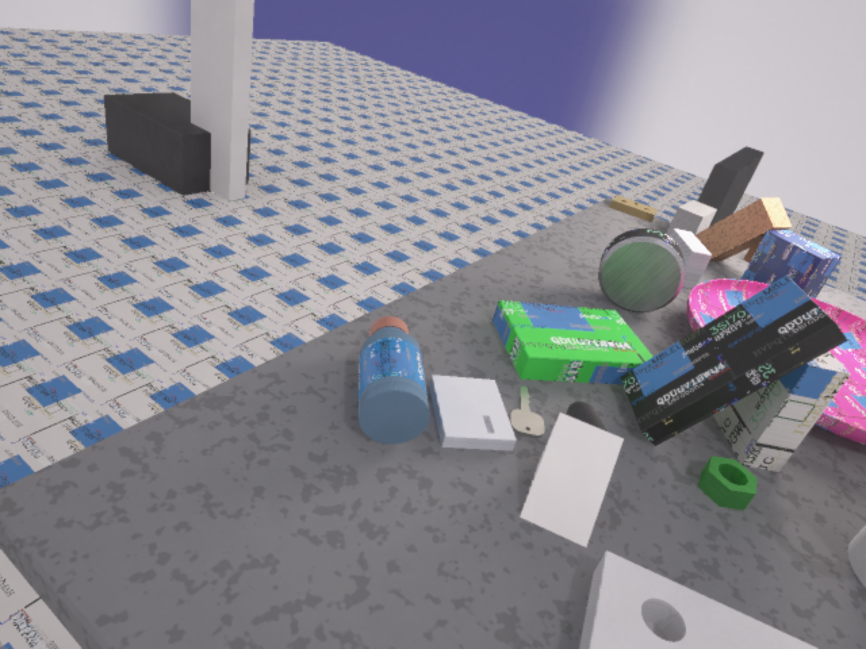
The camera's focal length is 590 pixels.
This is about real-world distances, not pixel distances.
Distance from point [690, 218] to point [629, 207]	10.2 centimeters
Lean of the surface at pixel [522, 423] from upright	89°
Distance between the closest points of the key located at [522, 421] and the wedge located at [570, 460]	2.4 centimeters
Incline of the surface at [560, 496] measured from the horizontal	40°
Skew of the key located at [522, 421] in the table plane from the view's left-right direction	84°
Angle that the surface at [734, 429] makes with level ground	90°
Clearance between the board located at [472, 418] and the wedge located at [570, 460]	1.9 centimeters
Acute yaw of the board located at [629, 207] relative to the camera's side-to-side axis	26°
